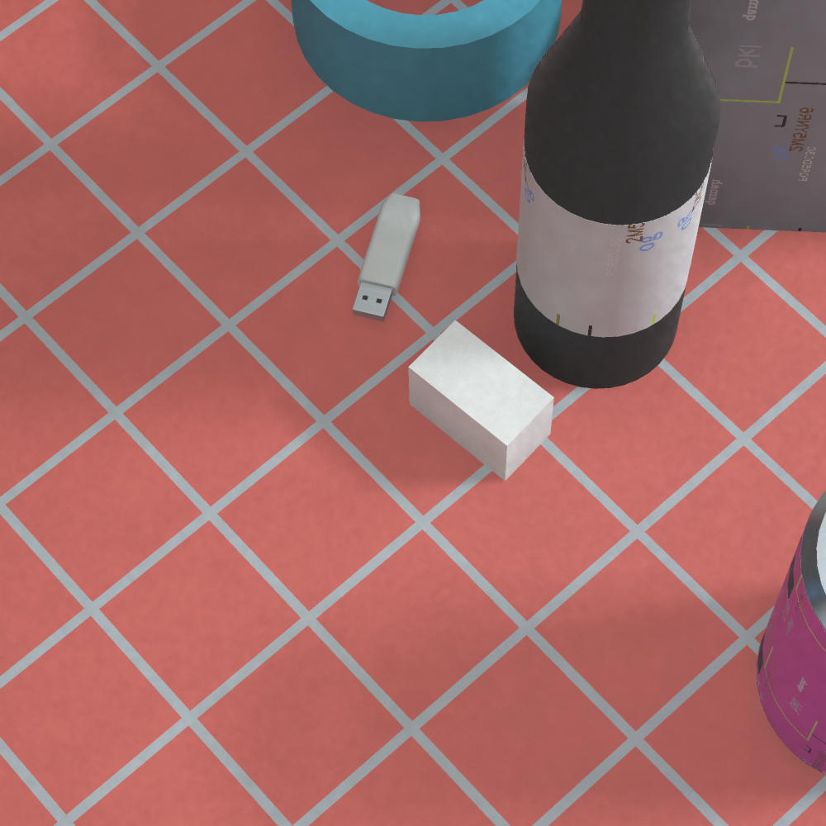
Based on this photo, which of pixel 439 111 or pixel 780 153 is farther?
pixel 439 111

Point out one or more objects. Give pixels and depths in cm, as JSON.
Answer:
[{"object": "block", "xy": [480, 400], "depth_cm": 75.0}]

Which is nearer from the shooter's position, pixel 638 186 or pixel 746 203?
pixel 638 186

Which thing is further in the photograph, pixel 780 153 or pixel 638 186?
pixel 780 153

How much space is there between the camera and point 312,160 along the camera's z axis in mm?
828

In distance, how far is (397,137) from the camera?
832 millimetres

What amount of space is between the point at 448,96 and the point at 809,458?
0.629 feet

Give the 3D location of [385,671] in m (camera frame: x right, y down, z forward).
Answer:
(-0.009, 0.088, 0.739)

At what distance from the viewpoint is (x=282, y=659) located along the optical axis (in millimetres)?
742

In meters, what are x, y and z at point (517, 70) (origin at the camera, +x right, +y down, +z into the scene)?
(0.040, -0.130, 0.827)

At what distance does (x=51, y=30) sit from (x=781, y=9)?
0.31 metres

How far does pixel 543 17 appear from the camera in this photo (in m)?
0.81

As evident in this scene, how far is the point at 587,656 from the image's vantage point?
74.1 cm

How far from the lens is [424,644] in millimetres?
743

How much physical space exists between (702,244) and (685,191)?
5.36 inches

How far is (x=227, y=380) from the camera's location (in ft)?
2.58

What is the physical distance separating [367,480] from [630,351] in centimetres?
10.3

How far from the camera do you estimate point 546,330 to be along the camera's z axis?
76.0 cm
